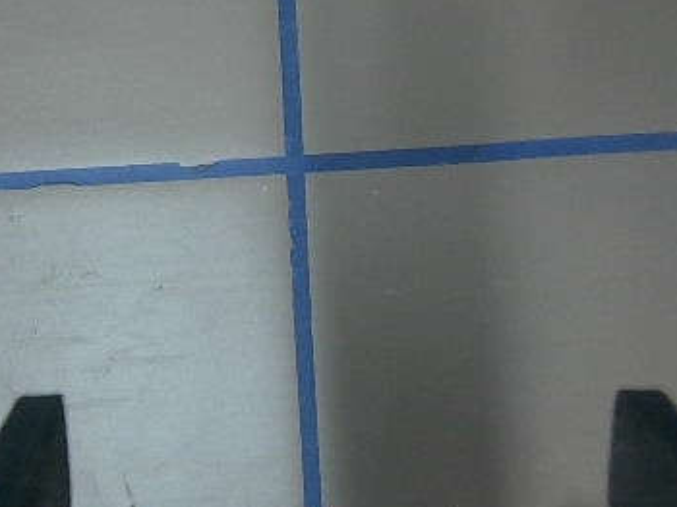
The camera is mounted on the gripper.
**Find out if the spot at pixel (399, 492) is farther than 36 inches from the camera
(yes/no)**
No.

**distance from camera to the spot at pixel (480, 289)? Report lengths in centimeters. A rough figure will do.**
51 centimeters.

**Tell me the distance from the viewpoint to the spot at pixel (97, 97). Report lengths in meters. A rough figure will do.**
0.48 meters.

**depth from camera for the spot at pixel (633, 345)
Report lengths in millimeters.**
520 millimeters.

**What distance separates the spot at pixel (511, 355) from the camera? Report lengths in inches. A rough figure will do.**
20 inches.

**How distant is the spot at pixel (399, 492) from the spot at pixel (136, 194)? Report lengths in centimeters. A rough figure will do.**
22 centimeters.

